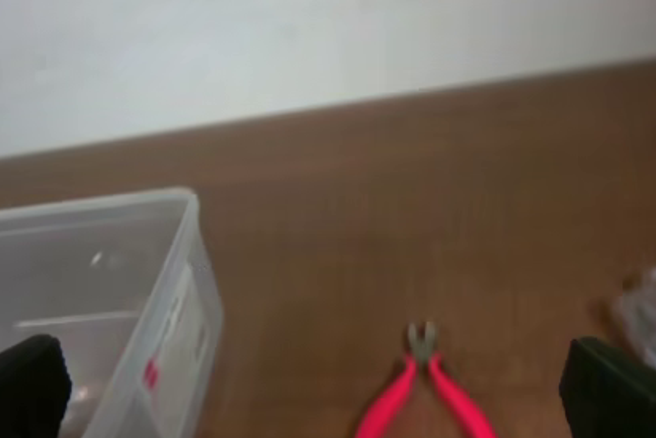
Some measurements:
> Which way should the end effector shift to line up with the container seen at (85,271), left or right?
left
> Say the depth of the container seen at (85,271). Use centimetres. Just the number.
36.0
